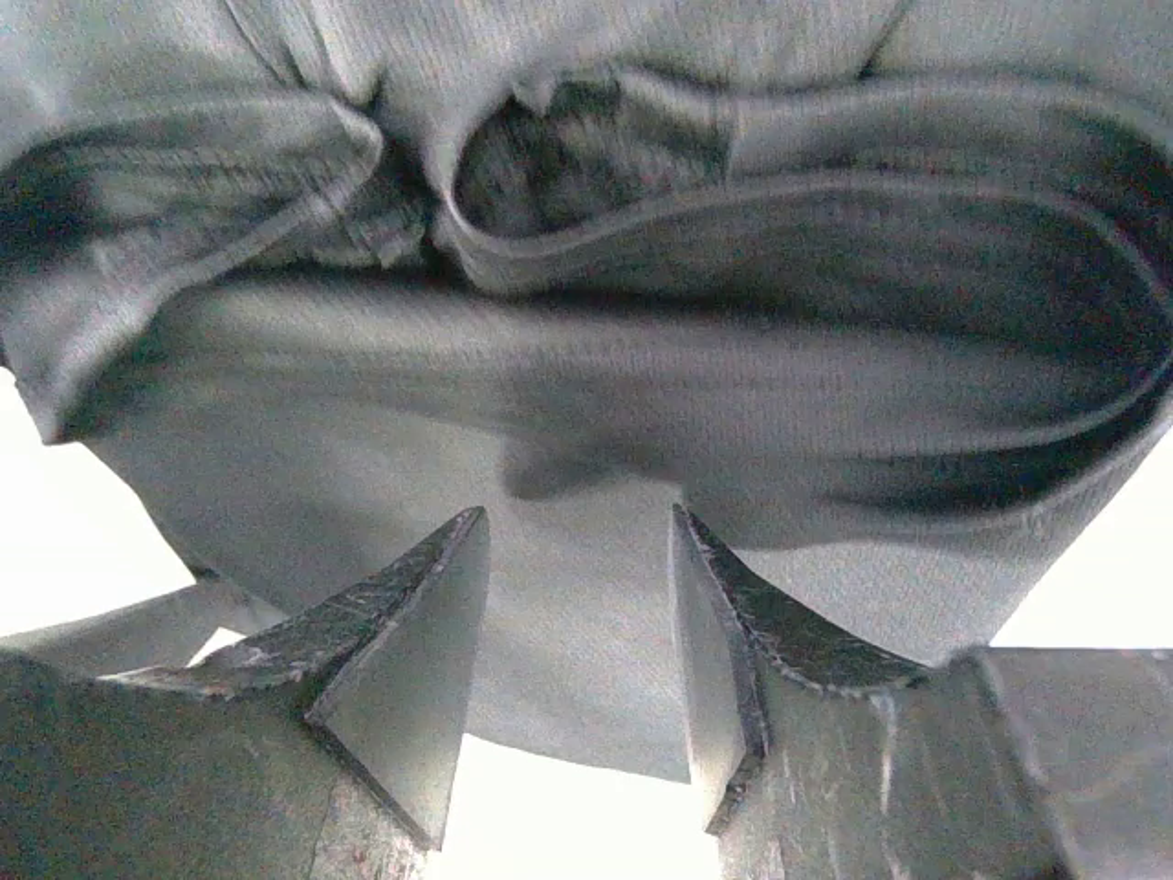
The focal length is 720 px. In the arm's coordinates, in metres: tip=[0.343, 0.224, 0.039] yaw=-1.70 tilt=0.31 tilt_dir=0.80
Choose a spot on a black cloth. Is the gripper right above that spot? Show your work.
Black cloth: pixel (812, 270)
Spot straight below the gripper: (590, 490)
Gap right in the picture ≈ 0.037 m
Gap up in the picture ≈ 0.056 m
Picture right, in the arm's axes = (cos(yaw), sin(yaw)) = (cos(-1.70), sin(-1.70)) = (-0.129, -0.992)
Picture up, in the arm's axes = (-sin(yaw), cos(yaw)) = (0.992, -0.129)
Move = gap right × picture right + gap up × picture up = 0.037 × (-0.129, -0.992) + 0.056 × (0.992, -0.129) = (0.051, -0.044) m
Target = tip + move = (0.343, 0.224) + (0.051, -0.044) = (0.394, 0.180) m
Length of the move = √(0.051² + (-0.044)²) = 0.067 m
Lined up (within 0.02 m)? 0.067 ≥ 0.02, so no
